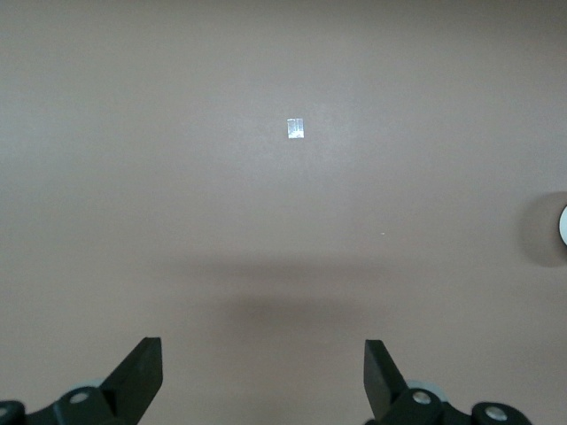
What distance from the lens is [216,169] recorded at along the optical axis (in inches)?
21.52

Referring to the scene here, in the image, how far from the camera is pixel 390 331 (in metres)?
0.56

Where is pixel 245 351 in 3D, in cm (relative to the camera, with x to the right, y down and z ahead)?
(-6.8, 22.9, 57.9)

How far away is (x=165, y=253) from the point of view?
22.26 inches

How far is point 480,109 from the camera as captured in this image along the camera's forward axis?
522 mm

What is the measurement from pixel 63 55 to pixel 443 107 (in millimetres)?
597

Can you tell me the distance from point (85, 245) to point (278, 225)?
1.066ft

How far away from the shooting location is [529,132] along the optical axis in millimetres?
523

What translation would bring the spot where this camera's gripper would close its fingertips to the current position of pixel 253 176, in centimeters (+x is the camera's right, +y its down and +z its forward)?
(-4.1, -12.5, 38.1)

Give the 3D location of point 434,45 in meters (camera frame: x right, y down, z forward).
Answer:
(0.224, -0.258, 0.513)

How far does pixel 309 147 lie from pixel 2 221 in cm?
52.5

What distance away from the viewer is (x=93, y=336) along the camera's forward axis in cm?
58.6

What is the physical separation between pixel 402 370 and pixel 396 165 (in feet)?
1.12

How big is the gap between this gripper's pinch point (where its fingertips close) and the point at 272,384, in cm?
47.5

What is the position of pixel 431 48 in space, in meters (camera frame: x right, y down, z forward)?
(0.220, -0.254, 0.514)

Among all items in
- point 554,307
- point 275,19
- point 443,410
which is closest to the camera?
point 443,410

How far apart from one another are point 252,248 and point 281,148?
16.7 cm

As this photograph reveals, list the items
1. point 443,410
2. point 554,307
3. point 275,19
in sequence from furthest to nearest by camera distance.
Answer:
point 554,307, point 275,19, point 443,410

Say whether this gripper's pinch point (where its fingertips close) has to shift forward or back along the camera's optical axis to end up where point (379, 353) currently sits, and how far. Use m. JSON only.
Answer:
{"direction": "back", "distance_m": 0.031}

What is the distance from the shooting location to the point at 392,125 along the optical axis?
1.737 feet

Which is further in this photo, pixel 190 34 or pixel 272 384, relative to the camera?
pixel 272 384

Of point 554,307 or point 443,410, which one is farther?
point 554,307

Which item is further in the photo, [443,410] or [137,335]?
[137,335]

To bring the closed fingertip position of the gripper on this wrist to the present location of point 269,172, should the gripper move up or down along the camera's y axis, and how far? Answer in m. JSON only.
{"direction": "up", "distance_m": 0.132}

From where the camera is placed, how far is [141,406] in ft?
0.42

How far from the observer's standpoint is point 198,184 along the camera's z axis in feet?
1.81

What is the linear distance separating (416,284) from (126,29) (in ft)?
2.00
